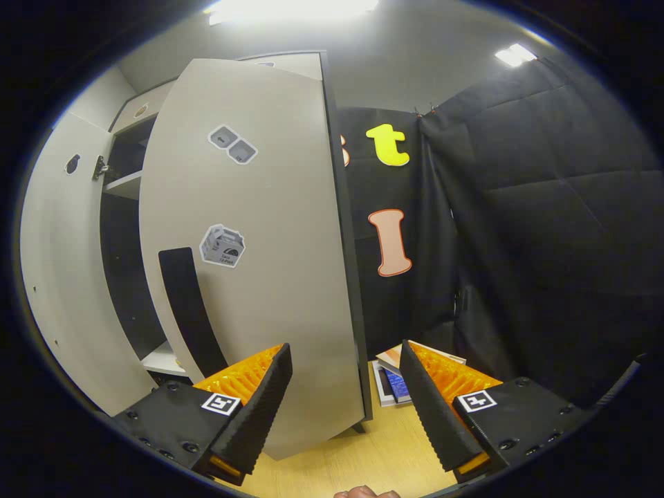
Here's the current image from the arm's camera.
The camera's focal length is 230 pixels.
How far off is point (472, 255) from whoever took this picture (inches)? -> Roughly 31.8 in.
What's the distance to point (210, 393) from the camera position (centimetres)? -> About 6.5 cm from the camera.
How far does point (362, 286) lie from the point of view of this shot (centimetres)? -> Maybe 80.7 cm.
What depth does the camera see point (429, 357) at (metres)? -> About 0.107 m.
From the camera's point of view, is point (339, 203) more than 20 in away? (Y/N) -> N.
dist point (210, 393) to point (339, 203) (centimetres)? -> Around 27.3 cm.
